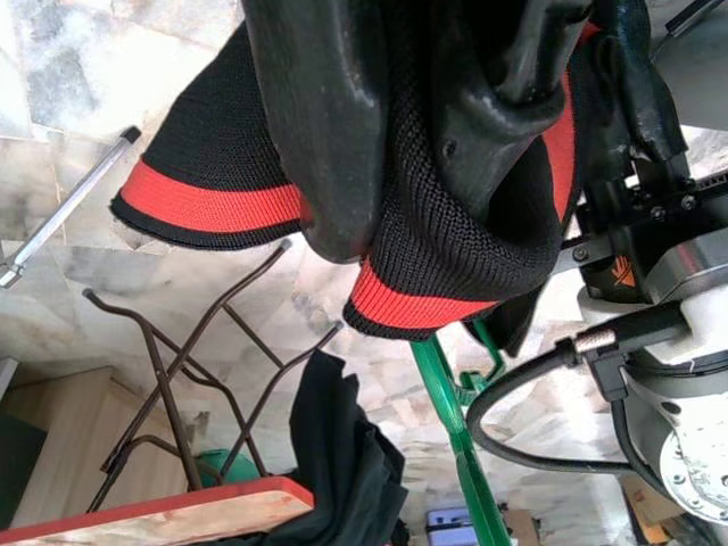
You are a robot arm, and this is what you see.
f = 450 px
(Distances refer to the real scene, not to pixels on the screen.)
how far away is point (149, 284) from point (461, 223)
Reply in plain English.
1353 mm
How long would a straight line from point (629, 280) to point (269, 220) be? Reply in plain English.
It's about 203 mm.
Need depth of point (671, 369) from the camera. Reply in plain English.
The depth is 194 mm.
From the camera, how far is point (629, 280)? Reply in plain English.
About 220 mm.
